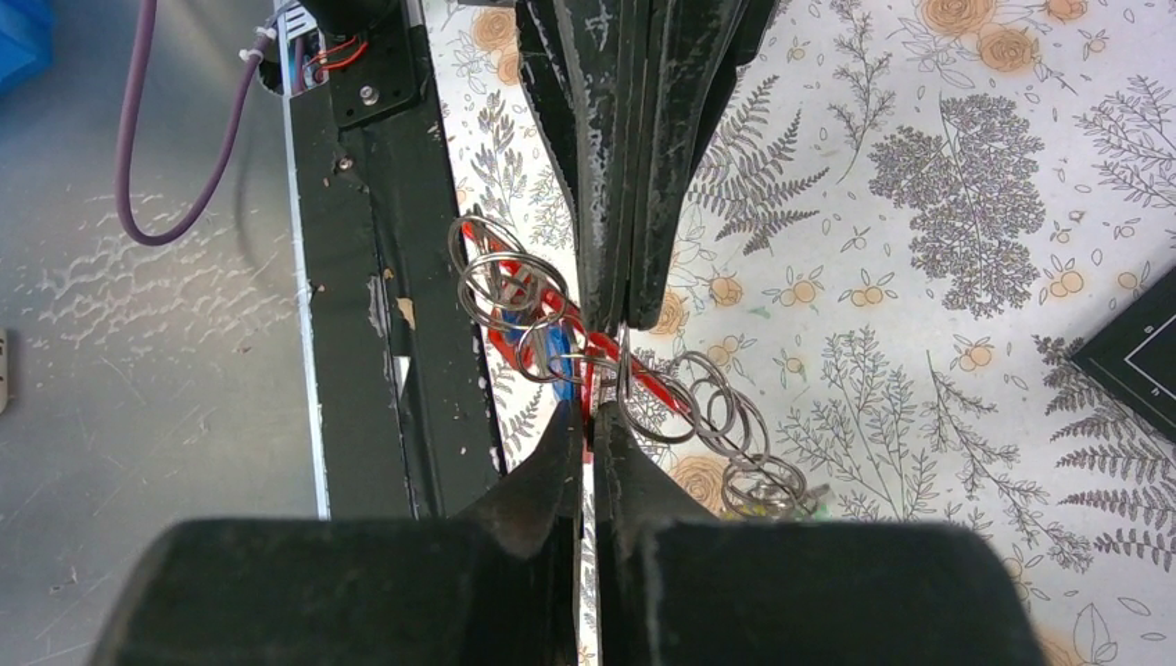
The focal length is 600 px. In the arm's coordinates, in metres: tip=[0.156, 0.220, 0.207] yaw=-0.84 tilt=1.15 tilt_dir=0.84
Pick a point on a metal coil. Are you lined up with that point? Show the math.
Metal coil: at (728, 426)
Going straight down, the gripper lands at: (686, 460)
Offset right in the image ≈ 0.025 m
Offset up in the image ≈ 0.018 m
Image right, in the arm's axes = (cos(yaw), sin(yaw)) = (cos(-0.84), sin(-0.84)) = (0.667, -0.745)
Image up, in the arm's axes = (-sin(yaw), cos(yaw)) = (0.745, 0.667)
Move = offset right × image right + offset up × image up = 0.025 × (0.667, -0.745) + 0.018 × (0.745, 0.667) = (0.030, -0.007) m
Target = tip + move = (0.156, 0.220) + (0.030, -0.007) = (0.186, 0.213) m
Distance to move = √(0.030² + (-0.007)²) = 0.031 m
Lined up (within 0.02 m)? 0.031 ≥ 0.02, so no
